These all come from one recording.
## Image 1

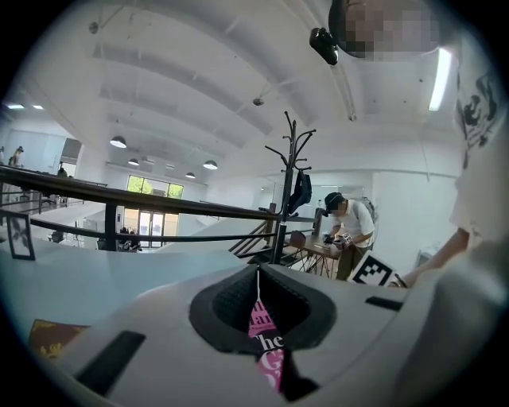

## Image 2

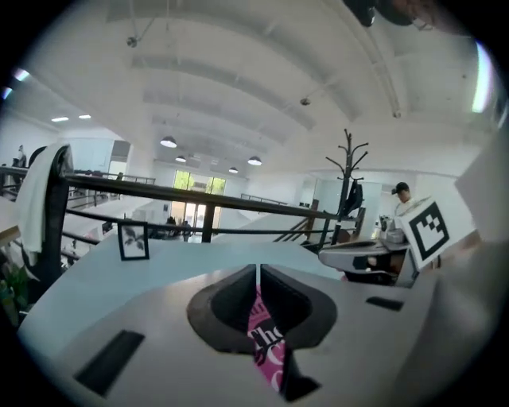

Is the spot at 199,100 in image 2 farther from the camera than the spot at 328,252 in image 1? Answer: Yes
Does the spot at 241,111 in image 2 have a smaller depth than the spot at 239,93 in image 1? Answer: No
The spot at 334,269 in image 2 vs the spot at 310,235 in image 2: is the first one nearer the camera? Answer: Yes
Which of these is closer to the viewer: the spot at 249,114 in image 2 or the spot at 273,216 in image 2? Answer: The spot at 273,216 in image 2
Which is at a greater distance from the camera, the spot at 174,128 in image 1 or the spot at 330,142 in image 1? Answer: The spot at 174,128 in image 1
